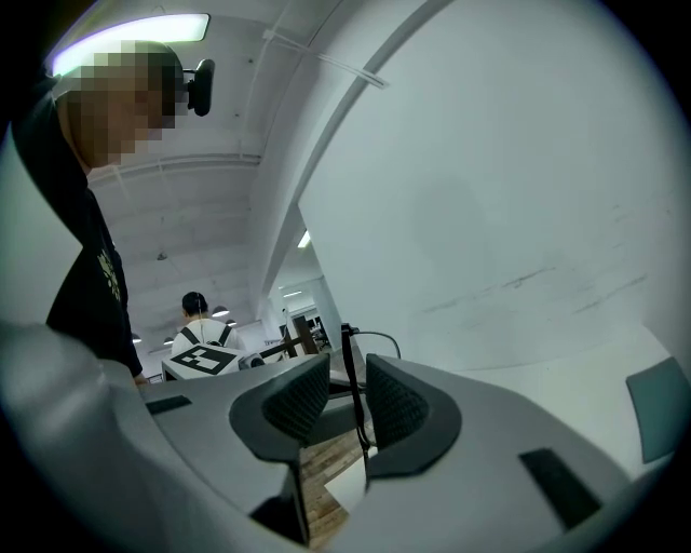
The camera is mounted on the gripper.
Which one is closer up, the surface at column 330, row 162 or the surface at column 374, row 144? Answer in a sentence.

It's the surface at column 374, row 144.

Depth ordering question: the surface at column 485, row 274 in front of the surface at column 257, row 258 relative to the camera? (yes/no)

Yes

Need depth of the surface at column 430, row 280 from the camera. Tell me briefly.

Depth: 58.8 cm.

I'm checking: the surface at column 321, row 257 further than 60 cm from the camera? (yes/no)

Yes

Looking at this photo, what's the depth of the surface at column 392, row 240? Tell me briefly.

Depth: 68.8 cm.

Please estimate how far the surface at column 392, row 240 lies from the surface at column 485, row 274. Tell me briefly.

approx 38.7 cm

